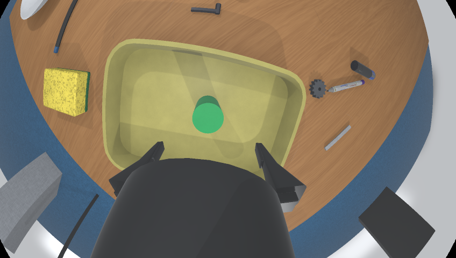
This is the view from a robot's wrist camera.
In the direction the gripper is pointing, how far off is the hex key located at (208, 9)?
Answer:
~126 millimetres.
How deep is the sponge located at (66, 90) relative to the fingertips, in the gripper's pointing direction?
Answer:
~62 millimetres.
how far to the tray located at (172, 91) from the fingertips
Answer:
~121 millimetres.
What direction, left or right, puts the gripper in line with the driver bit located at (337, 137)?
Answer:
Right.
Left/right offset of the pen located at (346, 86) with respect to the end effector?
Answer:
Right: 228 millimetres.
